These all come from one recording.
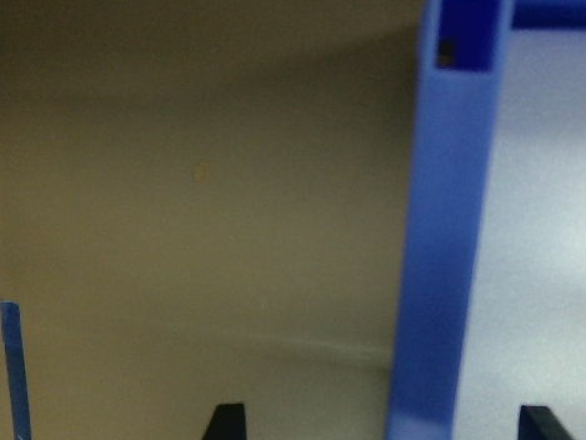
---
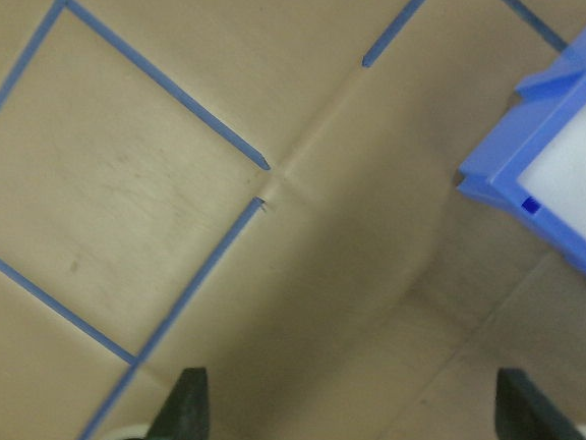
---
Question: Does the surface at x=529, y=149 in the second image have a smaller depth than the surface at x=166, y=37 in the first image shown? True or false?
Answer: false

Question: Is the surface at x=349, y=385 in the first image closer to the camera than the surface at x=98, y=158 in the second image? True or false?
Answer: true

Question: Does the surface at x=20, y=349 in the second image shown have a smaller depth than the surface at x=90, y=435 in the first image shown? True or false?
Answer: false

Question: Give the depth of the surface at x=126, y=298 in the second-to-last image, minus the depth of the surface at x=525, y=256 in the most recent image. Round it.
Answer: -16 centimetres

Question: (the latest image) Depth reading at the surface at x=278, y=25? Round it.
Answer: 40 centimetres

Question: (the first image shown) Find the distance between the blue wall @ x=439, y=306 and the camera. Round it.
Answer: 9 centimetres

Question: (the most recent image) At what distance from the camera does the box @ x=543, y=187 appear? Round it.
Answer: 40 centimetres

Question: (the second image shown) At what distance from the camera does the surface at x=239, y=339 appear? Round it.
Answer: 44 centimetres

